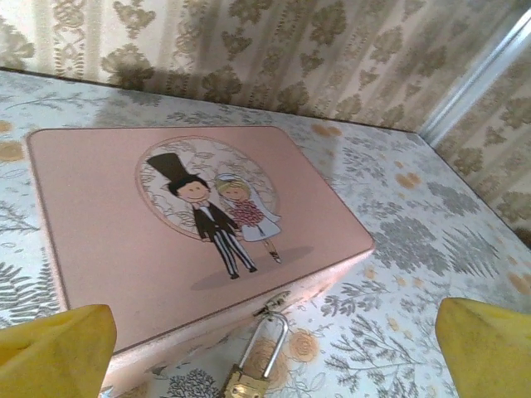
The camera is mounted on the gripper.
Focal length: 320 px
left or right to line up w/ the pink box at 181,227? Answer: left
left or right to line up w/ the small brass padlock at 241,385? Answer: left
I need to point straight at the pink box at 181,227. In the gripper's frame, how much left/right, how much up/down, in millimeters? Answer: 62 millimeters to the left / 43 millimeters down
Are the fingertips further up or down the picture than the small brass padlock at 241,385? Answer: up
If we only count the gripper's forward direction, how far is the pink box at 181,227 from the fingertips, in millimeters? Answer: approximately 122 millimeters
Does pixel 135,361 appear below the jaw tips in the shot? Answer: yes
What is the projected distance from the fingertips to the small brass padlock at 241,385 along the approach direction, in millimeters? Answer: approximately 78 millimeters
